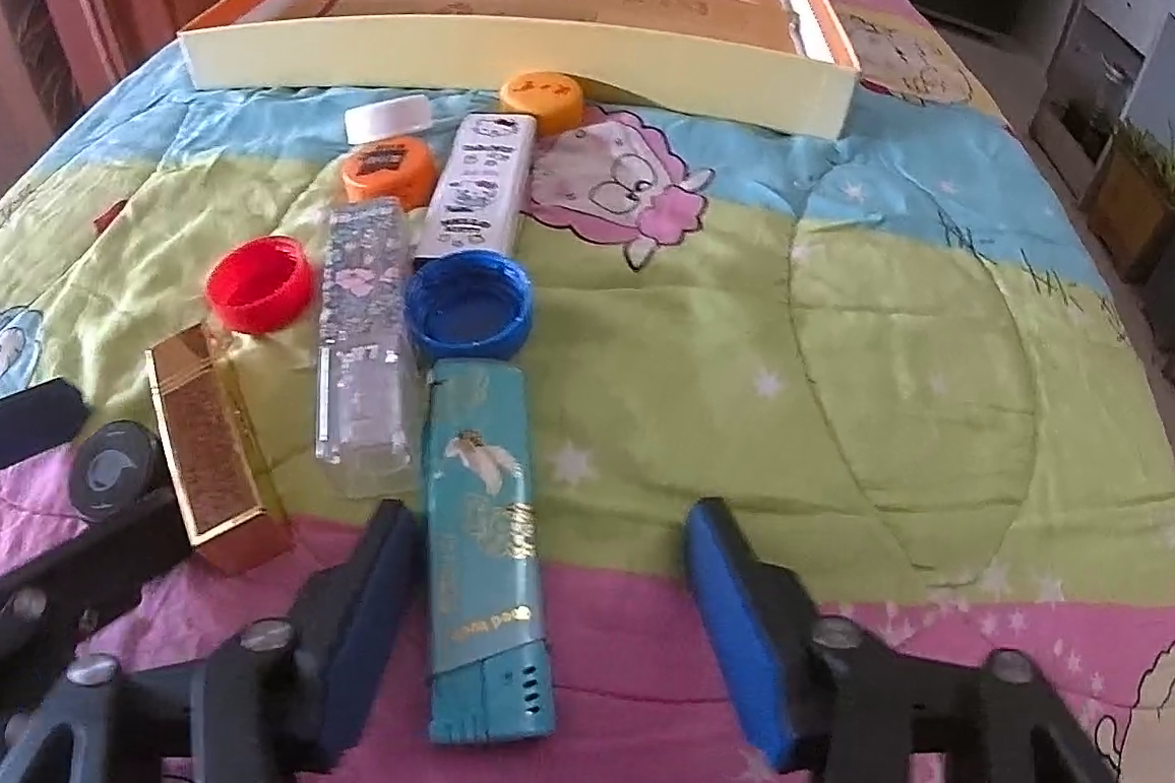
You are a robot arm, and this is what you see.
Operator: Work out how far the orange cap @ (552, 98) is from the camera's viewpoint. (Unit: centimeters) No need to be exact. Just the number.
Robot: 21
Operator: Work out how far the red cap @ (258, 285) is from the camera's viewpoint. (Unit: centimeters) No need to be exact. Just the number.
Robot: 17
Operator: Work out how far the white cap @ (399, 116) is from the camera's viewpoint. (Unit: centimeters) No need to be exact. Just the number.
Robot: 20
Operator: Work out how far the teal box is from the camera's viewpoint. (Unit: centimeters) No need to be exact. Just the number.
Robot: 10
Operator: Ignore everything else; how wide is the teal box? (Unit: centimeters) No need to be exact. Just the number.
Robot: 2
